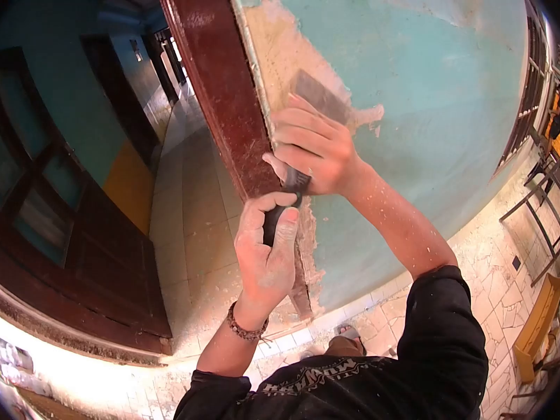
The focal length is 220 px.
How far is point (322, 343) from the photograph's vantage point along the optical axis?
1.143 metres

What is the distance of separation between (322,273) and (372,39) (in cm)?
60.0

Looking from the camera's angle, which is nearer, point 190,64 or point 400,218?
point 190,64

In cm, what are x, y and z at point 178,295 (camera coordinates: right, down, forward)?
(-70.1, 59.8, 128.8)

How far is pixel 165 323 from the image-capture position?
43.13 inches

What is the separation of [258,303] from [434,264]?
250 millimetres

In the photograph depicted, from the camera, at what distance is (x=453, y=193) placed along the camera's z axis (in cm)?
64.9

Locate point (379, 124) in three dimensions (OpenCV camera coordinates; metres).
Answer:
(0.157, -0.134, 0.292)

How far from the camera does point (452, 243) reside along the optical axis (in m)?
1.309

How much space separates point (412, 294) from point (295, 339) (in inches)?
44.47

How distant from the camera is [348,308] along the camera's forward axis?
121.3cm

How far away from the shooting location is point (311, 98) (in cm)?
21.5

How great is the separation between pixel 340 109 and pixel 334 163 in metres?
0.095

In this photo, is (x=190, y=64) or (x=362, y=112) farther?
(x=362, y=112)

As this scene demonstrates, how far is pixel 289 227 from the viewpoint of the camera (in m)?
0.216

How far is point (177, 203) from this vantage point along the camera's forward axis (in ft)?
6.019

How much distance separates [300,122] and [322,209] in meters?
0.217

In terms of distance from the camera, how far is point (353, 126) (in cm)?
27.8

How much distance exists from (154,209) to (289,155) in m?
2.171

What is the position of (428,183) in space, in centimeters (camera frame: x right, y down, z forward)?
(43.3, -7.3, 51.2)
